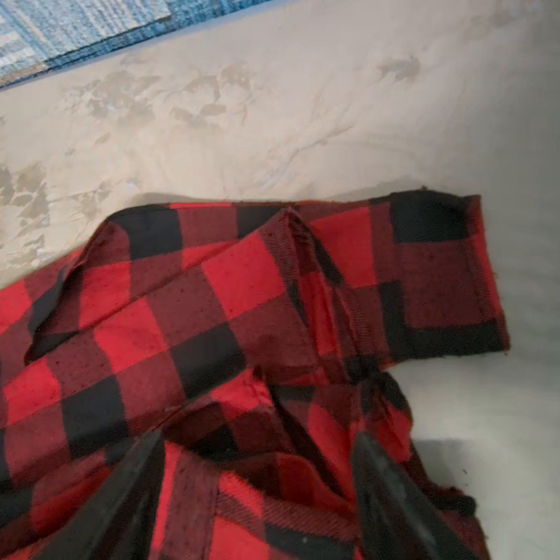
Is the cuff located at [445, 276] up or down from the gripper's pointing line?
Move up.
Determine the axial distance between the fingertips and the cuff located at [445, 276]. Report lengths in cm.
Something like 6.8 cm.
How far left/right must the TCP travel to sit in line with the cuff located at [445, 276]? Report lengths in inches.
Best guess: 3.5 in to the right.
